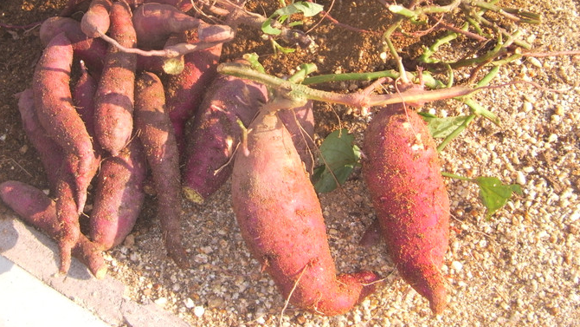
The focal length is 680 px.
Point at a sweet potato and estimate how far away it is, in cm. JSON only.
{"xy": [409, 198], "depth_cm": 59.9}
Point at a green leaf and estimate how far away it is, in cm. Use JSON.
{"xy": [336, 160], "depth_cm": 64.3}
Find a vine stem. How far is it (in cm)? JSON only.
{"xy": [350, 97], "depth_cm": 58.5}
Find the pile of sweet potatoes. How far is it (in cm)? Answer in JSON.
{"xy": [196, 116], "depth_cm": 68.3}
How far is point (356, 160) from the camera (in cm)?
64.1
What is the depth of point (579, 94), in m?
0.695
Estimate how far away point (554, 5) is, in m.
0.745
